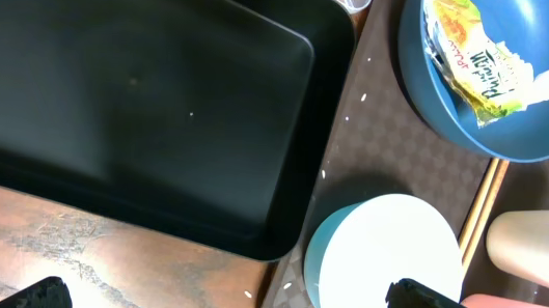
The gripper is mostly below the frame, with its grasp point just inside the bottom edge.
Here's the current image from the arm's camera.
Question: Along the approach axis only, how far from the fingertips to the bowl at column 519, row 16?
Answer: 28.3 cm

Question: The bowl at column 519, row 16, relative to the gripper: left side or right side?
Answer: right

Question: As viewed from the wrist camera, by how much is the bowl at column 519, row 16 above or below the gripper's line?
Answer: 7.1 cm up

